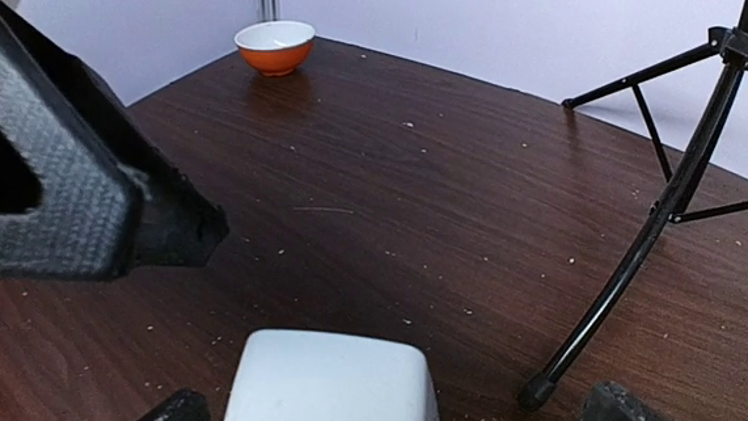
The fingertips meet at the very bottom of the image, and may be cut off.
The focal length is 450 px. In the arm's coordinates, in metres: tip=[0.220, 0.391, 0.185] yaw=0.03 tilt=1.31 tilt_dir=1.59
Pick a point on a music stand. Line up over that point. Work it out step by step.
Music stand: pixel (740, 49)
Where the gripper would land: (397, 419)
Gap right in the picture ≈ 0.272 m
Gap up in the picture ≈ 0.226 m
Picture right, in the arm's axes = (cos(yaw), sin(yaw)) = (cos(0.03), sin(0.03)) = (1.000, 0.030)
Picture up, in the arm's axes = (-sin(yaw), cos(yaw)) = (-0.030, 1.000)
Move = gap right × picture right + gap up × picture up = 0.272 × (1.000, 0.030) + 0.226 × (-0.030, 1.000) = (0.265, 0.234) m
Target = tip + move = (0.220, 0.391) + (0.265, 0.234) = (0.485, 0.625) m
Distance to move = √(0.265² + 0.234²) = 0.354 m
Lined up already (within 0.02 m)? 0.354 ≥ 0.02, so no
